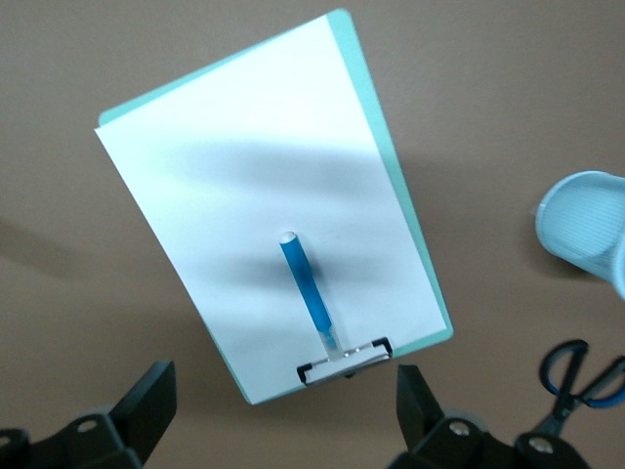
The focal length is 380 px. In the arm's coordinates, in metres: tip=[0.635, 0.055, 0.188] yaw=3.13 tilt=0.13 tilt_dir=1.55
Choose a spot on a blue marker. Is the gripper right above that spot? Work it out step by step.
Blue marker: at (289, 243)
Going straight down, the gripper lands at: (300, 254)
Offset right in the image ≈ -0.009 m
Offset up in the image ≈ 0.010 m
Image right, in the arm's axes = (cos(yaw), sin(yaw)) = (cos(3.13), sin(3.13)) = (-1.000, 0.012)
Image up, in the arm's axes = (-sin(yaw), cos(yaw)) = (-0.012, -1.000)
Move = offset right × image right + offset up × image up = -0.009 × (-1.000, 0.012) + 0.010 × (-0.012, -1.000) = (0.009, -0.010) m
Target = tip + move = (0.635, 0.055) + (0.009, -0.010) = (0.644, 0.045) m
Length of the move = √(0.009² + (-0.010)²) = 0.013 m
Lined up (within 0.02 m)? 0.013 < 0.02, so yes
